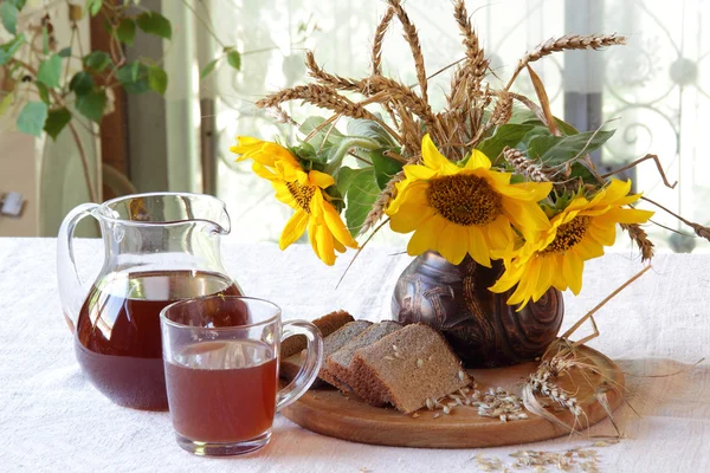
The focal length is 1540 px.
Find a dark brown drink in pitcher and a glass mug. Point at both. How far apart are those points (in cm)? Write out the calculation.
Dark brown drink in pitcher: at (135, 331), depth: about 135.9 cm
Glass mug: at (230, 370), depth: about 126.5 cm
Offset across the image: about 9.5 cm
Depth offset = 135.9 - 126.5 = 9.4 cm
Distance = sqrt(offset across the image^2 + depth offset^2) = sqrt(9.5^2 + 9.4^2) = 13.4 cm
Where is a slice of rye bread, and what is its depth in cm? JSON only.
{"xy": [407, 369], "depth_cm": 137.2}
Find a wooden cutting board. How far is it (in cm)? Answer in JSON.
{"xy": [462, 418], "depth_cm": 133.4}
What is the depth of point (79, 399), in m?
1.435
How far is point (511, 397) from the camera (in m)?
1.375
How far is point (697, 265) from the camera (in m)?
1.855
